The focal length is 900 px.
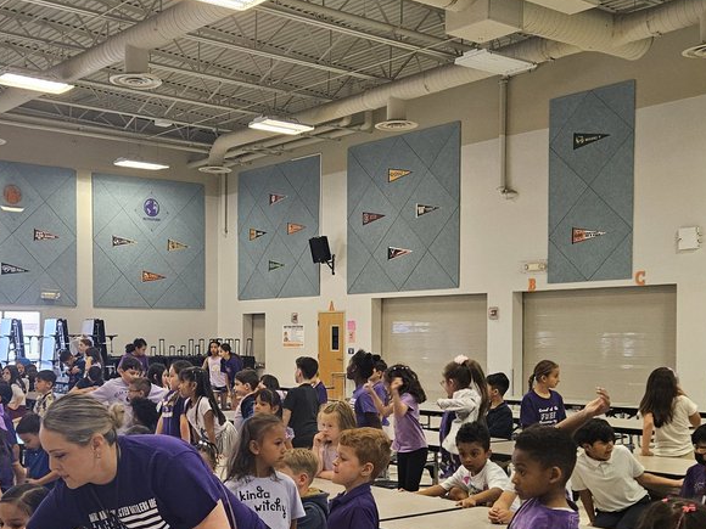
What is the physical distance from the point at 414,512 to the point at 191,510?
2.62m

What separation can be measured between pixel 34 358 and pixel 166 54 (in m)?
6.40

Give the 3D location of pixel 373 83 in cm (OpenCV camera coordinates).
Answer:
(29, -297, 1535)

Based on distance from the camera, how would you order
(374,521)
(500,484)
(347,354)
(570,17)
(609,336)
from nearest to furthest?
(374,521), (500,484), (570,17), (609,336), (347,354)

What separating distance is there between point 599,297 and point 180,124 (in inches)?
301

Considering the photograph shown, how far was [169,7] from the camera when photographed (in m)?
10.6

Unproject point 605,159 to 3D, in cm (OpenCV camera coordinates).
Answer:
(339, -139, 1297)

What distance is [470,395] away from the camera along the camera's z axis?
7379mm

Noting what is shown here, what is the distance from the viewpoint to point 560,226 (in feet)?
44.0

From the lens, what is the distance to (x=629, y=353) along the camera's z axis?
12.6m

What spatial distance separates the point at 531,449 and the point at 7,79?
9.46 meters

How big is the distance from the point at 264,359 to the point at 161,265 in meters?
2.94

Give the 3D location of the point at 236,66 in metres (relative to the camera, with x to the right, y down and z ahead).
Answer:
(-1.89, -3.15, 14.59)

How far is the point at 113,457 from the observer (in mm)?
2460

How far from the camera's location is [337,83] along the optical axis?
15.8 m

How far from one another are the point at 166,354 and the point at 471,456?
44.7 ft

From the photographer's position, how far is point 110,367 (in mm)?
14501

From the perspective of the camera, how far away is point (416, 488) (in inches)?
298

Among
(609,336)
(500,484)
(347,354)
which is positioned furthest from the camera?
(347,354)

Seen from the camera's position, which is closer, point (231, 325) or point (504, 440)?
point (504, 440)

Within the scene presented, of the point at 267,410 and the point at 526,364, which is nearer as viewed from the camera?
the point at 267,410

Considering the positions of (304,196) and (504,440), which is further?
(304,196)

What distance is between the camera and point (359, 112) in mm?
15898
